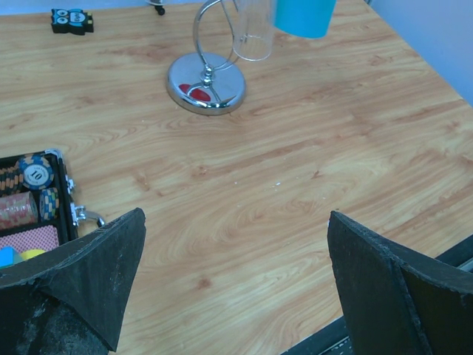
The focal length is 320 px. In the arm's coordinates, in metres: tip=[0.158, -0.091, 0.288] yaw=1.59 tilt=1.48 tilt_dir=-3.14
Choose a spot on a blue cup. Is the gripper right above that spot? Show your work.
Blue cup: pixel (302, 15)
Going straight down, the gripper lands at: (187, 322)
Gap right in the image ~ 0.098 m
Gap up in the image ~ 0.332 m
Image right, in the arm's axes = (cos(yaw), sin(yaw)) = (cos(1.59), sin(1.59)) = (-0.019, 1.000)
Image up, in the arm's axes = (-sin(yaw), cos(yaw)) = (-1.000, -0.019)
Move = gap right * image right + gap up * image up = 0.098 * (-0.019, 1.000) + 0.332 * (-1.000, -0.019) = (-0.334, 0.092) m
Target = tip + move = (0.158, -0.091) + (-0.334, 0.092) = (-0.176, 0.001) m
Length of the move = sqrt((-0.334)**2 + 0.092**2) = 0.346 m
Lined up (within 0.02 m)? 0.346 >= 0.02, so no
